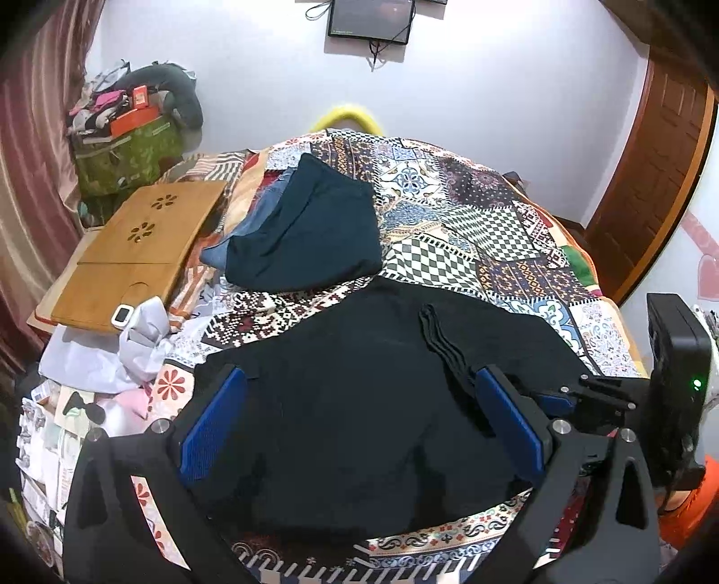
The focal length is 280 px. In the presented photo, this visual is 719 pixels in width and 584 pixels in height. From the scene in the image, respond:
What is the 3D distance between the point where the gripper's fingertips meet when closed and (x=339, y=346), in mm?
120

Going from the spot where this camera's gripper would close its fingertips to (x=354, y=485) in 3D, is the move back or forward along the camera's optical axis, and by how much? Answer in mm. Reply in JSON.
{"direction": "forward", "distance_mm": 25}

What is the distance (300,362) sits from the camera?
247 millimetres

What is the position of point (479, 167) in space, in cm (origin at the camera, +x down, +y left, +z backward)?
(-41.9, -40.8, -81.8)

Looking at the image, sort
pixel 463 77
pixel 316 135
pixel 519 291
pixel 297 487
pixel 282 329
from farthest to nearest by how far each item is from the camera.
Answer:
pixel 463 77, pixel 316 135, pixel 519 291, pixel 282 329, pixel 297 487

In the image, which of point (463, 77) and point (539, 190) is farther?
point (539, 190)

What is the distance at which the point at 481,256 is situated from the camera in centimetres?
47.8

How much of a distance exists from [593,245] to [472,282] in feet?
7.43

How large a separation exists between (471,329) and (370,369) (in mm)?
122

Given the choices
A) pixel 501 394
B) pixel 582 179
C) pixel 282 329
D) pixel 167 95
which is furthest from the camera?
pixel 582 179

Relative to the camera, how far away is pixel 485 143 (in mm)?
1436

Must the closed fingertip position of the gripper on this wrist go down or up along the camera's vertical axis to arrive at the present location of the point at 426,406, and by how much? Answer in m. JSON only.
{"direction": "down", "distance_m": 0.059}

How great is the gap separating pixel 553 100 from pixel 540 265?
1573 mm

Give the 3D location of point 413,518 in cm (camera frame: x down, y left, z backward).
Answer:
(15.4, -3.6, -13.6)

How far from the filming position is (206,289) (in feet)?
1.47

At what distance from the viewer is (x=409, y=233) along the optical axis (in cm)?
45.4

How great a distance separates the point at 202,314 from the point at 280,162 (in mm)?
445

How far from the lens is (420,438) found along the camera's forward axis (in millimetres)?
182

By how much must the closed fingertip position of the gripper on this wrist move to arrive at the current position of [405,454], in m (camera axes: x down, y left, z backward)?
(0.085, -0.033, -0.042)

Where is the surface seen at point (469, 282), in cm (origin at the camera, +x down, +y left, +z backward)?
(-1.1, -16.8, -40.2)

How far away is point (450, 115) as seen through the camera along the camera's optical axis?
1307mm

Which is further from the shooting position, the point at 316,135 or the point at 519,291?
the point at 316,135

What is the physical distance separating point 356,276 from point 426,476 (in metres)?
0.29

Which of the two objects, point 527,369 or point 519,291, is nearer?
point 527,369

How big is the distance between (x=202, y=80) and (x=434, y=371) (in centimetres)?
171.6

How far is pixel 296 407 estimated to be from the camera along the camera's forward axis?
0.21 m

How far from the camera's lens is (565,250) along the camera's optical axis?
52.5 centimetres
